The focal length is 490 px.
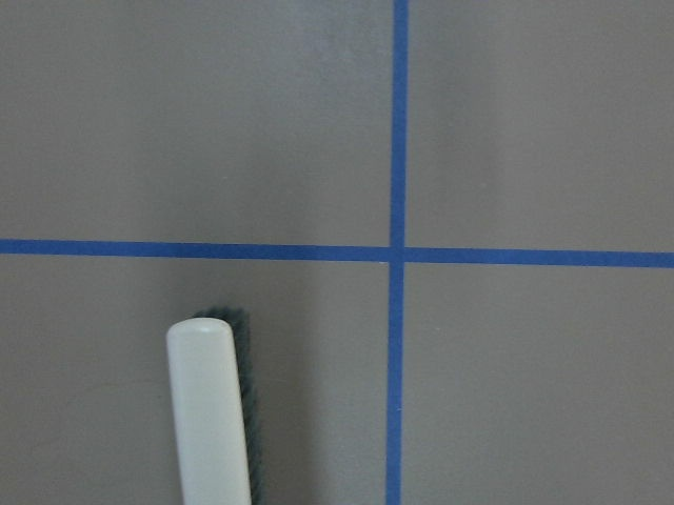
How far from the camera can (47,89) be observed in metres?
0.33

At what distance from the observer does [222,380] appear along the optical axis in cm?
28.5

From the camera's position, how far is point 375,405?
32.5 centimetres

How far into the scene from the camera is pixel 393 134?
1.058 ft

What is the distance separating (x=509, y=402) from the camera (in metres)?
0.32

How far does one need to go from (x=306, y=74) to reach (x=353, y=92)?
3.3 cm

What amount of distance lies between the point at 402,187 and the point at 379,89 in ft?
0.22

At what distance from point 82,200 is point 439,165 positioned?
0.794 feet

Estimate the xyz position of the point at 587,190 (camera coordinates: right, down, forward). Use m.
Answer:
(0.162, -0.039, 0.318)

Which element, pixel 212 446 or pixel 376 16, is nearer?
pixel 212 446

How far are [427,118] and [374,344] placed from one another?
0.15m

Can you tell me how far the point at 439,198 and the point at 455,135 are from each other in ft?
0.14

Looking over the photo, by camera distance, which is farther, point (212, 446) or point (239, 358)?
point (239, 358)

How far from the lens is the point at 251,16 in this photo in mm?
325

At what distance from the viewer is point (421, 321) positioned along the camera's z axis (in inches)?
12.72

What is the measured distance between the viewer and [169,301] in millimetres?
330

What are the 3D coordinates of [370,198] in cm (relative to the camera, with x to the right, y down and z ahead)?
(2.1, -3.5, 32.3)

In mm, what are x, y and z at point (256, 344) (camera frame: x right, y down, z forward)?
(-55, 63, 328)

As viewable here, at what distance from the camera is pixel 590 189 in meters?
0.32

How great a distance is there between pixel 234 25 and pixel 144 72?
0.07 meters

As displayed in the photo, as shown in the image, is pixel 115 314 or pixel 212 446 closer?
pixel 212 446
